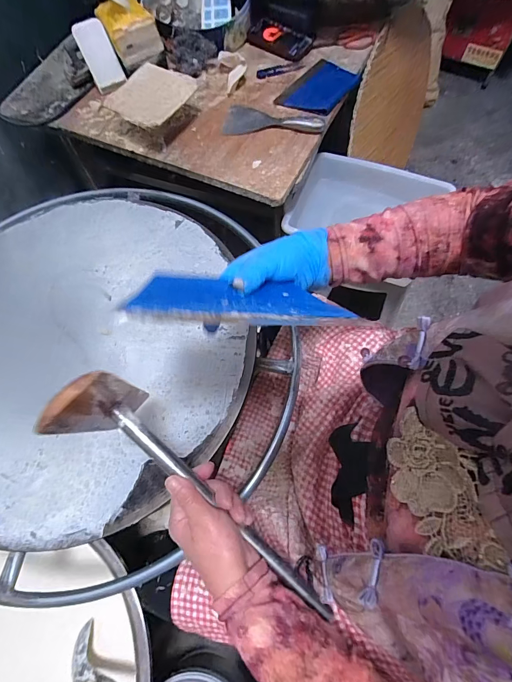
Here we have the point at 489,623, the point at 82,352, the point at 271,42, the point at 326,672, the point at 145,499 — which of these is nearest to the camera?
the point at 489,623

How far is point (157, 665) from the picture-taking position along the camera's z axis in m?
0.786

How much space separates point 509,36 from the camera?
1377mm

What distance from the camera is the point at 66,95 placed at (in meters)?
0.896

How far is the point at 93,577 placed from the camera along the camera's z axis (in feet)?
2.193

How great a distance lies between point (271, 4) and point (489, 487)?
1.184 metres

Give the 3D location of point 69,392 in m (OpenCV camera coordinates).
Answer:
(-0.125, 0.035, 0.232)

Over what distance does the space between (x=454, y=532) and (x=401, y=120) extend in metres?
1.251

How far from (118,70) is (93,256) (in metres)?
0.531

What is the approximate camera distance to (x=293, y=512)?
0.506 meters

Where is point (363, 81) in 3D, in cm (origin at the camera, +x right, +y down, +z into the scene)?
(27.3, -65.9, 88.0)

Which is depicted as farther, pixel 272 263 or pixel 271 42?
pixel 271 42

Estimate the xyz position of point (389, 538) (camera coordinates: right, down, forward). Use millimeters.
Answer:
(101, 149, 262)

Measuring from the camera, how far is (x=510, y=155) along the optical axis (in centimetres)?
142.1

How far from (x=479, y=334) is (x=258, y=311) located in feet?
0.489

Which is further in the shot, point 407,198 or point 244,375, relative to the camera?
point 407,198

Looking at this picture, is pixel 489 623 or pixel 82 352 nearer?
pixel 489 623

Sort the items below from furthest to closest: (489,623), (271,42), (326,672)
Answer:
1. (271,42)
2. (326,672)
3. (489,623)

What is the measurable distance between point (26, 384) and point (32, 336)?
81 millimetres

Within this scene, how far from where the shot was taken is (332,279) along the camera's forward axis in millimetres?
392

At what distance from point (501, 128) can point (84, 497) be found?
195.1 cm

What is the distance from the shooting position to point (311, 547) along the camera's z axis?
18.48 inches

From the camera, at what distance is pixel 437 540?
0.750 ft
